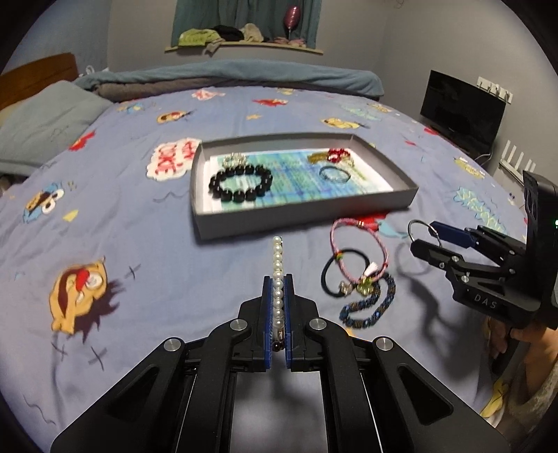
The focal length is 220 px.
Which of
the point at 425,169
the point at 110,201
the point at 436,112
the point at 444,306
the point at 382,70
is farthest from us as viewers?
the point at 382,70

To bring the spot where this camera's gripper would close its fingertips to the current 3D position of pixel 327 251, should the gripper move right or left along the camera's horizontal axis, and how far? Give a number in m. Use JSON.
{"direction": "right", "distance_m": 0.049}

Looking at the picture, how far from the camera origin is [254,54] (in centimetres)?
160.9

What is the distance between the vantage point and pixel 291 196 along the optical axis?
0.27 m

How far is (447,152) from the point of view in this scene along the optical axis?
0.54 meters

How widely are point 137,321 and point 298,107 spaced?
2.390 feet

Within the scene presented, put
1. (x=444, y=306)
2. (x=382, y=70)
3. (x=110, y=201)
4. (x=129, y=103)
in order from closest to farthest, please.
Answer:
(x=444, y=306) < (x=110, y=201) < (x=129, y=103) < (x=382, y=70)

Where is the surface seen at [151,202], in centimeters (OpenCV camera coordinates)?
(-16.7, -3.6, 24.6)

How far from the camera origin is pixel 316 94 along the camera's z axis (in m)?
0.88

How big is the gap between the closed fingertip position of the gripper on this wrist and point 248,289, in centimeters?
5.7

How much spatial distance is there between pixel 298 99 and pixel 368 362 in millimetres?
885

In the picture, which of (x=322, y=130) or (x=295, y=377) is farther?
(x=322, y=130)

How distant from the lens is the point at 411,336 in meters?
0.14

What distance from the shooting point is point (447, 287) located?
17.5cm

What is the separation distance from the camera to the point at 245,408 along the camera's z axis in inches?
4.14

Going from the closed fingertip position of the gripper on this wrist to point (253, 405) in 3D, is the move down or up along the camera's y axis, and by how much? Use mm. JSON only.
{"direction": "down", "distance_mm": 83}

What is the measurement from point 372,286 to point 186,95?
0.94m

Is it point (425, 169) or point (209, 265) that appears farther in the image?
point (425, 169)

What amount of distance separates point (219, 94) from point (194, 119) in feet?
1.13

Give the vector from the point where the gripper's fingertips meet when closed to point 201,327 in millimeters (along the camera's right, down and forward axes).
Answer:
(-60, 40, 15)

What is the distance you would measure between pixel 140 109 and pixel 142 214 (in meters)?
0.65

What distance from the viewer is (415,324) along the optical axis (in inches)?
5.98

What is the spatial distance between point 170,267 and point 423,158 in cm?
58.7

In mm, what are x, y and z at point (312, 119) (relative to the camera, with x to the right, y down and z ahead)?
(96, -312, 545)

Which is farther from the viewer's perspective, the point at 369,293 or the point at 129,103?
the point at 129,103

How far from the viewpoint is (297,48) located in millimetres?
1638

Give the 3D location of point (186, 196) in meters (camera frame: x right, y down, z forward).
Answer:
(-0.121, -0.044, 0.259)
